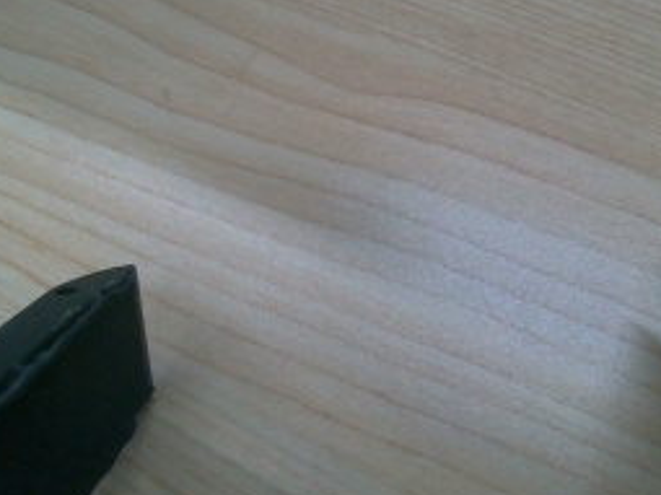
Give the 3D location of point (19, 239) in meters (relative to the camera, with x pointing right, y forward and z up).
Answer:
(-0.060, 0.113, 0.002)

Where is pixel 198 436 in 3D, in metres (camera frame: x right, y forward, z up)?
(-0.021, 0.094, -0.031)

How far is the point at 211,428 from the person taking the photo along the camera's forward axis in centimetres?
9.5

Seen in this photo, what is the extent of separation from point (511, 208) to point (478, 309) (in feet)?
0.07

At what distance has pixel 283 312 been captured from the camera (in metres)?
0.10

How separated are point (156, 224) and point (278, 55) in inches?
1.91

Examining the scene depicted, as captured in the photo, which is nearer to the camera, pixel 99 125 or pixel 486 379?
pixel 486 379

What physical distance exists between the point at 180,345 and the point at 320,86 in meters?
0.06

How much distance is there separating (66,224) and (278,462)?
63 mm

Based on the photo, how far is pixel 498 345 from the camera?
0.319 ft

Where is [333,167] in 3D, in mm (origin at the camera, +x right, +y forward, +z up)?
(1, 116, 17)

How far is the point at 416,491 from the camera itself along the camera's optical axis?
8.8 centimetres

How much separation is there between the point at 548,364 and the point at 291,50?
88 mm

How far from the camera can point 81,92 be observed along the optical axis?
129 millimetres

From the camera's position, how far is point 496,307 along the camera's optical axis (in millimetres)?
100

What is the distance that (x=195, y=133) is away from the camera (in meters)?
0.12

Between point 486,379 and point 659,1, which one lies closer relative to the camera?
point 486,379

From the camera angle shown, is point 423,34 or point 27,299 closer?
point 27,299

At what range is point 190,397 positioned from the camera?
9.7 centimetres

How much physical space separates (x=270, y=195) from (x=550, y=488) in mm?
72

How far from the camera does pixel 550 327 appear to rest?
9.8 centimetres
